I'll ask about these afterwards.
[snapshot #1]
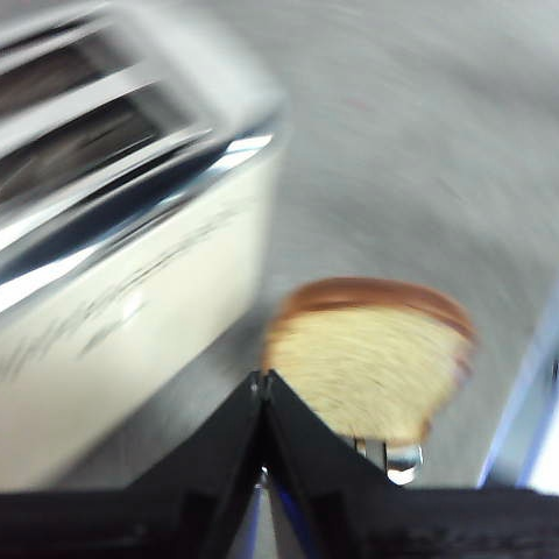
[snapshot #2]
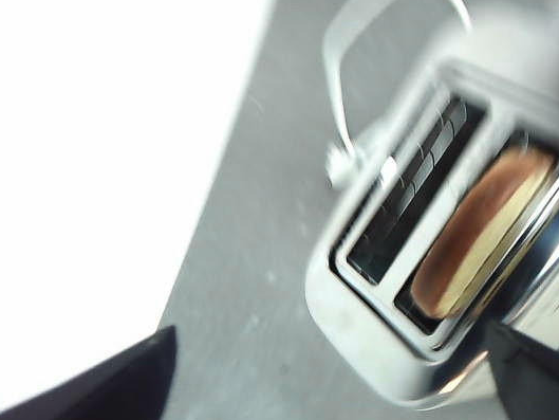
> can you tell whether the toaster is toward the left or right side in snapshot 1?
Left.
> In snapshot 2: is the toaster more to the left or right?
Right.
